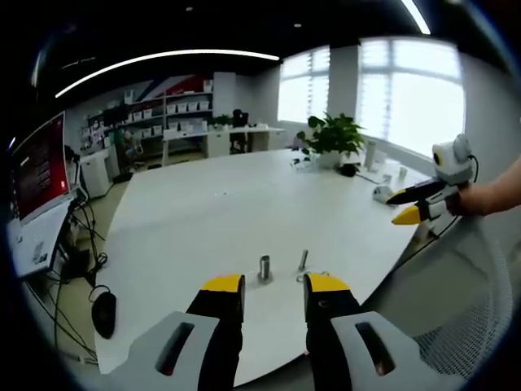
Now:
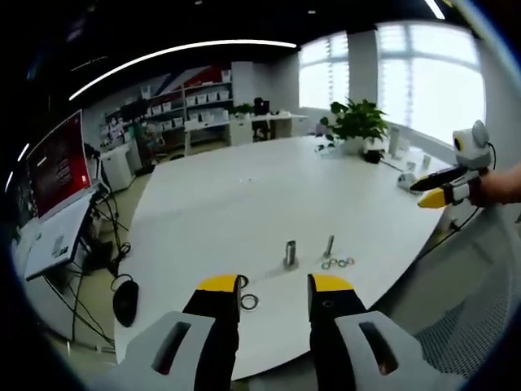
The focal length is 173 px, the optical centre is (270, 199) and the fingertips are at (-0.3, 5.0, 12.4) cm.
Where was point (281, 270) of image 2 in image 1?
[256, 283]
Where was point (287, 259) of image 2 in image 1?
[262, 273]
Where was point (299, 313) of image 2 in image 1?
[279, 323]
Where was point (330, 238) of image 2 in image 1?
[304, 252]
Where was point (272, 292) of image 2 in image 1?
[250, 304]
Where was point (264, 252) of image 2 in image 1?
[240, 266]
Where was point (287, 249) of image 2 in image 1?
[261, 264]
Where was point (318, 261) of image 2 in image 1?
[293, 274]
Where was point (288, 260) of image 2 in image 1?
[262, 274]
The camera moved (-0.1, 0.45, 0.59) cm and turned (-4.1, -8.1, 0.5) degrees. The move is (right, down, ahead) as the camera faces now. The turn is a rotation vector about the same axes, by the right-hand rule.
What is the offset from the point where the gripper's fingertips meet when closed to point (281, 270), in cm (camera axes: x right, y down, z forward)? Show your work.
Same point in image 1: (256, 283)
Lens distortion: small
Without the rotation = (256, 283) rotated by (4.1, 8.1, -0.5) degrees = (281, 268)
Parallax in y = 268 - 270 = -2 px, too small to triangulate
Estimated depth ≈ 33.5 cm
Right of the camera ≈ 2.2 cm
Down from the camera ≈ 14.5 cm
From the fingertips = (right, down, depth) - fingertips = (2.2, 14.5, 33.5) - (-0.3, 5.0, 12.4) = (2.5, 9.5, 21.1) cm
If I closed now, would that point be between the fingertips? no
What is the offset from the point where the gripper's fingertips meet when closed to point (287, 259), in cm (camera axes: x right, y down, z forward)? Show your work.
Same point in image 1: (262, 273)
Lens distortion: small
Without the rotation = (262, 273) rotated by (4.1, 8.1, -0.5) degrees = (287, 259)
Parallax in x = 287 - 287 = 0 px, too small to triangulate
Estimated depth ≈ 32.6 cm
Right of the camera ≈ 3.4 cm
Down from the camera ≈ 11.8 cm
From the fingertips = (right, down, depth) - fingertips = (3.4, 11.8, 32.6) - (-0.3, 5.0, 12.4) = (3.7, 6.8, 20.2) cm
If I closed now, would that point be between the fingertips? no
